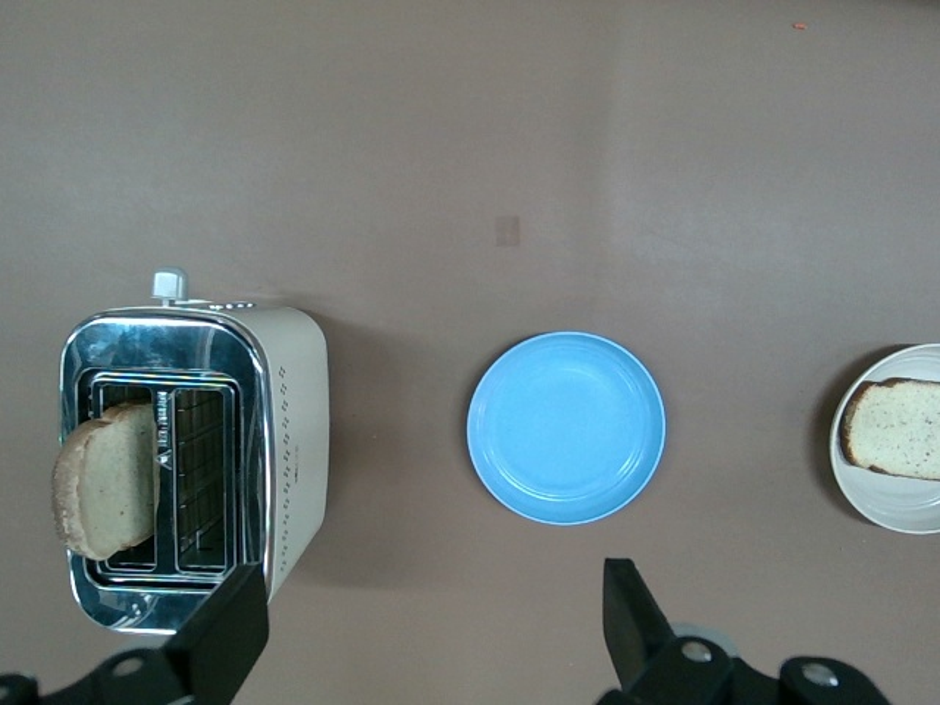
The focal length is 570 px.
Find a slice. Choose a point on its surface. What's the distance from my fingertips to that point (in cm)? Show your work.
Where the fingertips would meet: at (438, 573), depth ≈ 16.4 cm
Slice: at (103, 476), depth ≈ 38.7 cm
Forward = object depth - fingertip depth = 38.7 - 16.4 = 22.3 cm
Right of the fingertips ≈ -24.4 cm
Down from the fingertips ≈ 1.8 cm
Distance = √(forward² + right² + down²) = √(22.3² + (-24.4)² + 1.8²) = 33.1 cm
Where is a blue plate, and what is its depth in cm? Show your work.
Pixel: (566, 419)
Opposite edges: (467, 428), (664, 428)
Span in pixels = 664 - 467 = 197 px
Physical span ≈ 19.9 cm
Distance = focal length × physical span / span in pixels = 570 × 19.9 / 197 = 57.6 cm
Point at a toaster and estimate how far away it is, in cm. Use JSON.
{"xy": [229, 375], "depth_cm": 40.1}
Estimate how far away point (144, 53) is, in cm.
54.8
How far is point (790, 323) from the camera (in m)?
0.58
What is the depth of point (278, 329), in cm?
45.9
